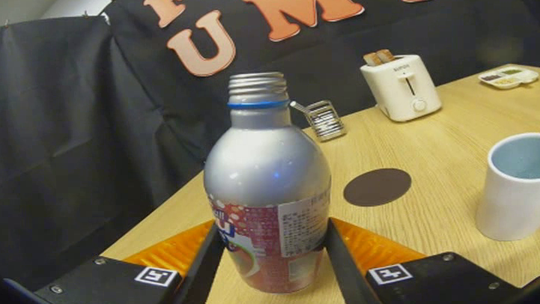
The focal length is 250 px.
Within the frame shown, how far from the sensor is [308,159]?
0.364 ft

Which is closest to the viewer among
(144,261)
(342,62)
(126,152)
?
(144,261)

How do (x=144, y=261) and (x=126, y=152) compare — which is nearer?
(x=144, y=261)

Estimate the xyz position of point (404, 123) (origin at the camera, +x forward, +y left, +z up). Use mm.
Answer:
(515, -317, 73)

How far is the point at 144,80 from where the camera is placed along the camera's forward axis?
45.77 inches

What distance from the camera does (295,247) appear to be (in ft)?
0.39

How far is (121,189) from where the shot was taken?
1019 mm

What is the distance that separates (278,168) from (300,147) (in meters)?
0.02

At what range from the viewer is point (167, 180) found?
121.7cm

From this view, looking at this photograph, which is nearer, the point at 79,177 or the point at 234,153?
the point at 234,153

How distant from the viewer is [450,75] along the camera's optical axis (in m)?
0.67

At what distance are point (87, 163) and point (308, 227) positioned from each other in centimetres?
115.9

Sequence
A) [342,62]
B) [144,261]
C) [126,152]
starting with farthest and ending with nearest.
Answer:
[126,152] > [342,62] > [144,261]

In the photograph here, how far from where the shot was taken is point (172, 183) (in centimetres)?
124.2

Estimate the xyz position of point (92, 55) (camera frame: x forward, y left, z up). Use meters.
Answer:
(0.968, 0.963, 0.583)

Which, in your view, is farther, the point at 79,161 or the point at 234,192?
the point at 79,161

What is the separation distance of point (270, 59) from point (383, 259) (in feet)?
3.19

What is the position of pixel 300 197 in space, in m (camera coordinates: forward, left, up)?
(0.107, -0.014, -0.023)

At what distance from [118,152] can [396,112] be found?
118.1 centimetres

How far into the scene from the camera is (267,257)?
0.12m

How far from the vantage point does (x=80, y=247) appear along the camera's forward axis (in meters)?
0.75

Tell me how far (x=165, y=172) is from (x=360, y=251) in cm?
126.1

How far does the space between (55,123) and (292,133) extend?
1.20 metres
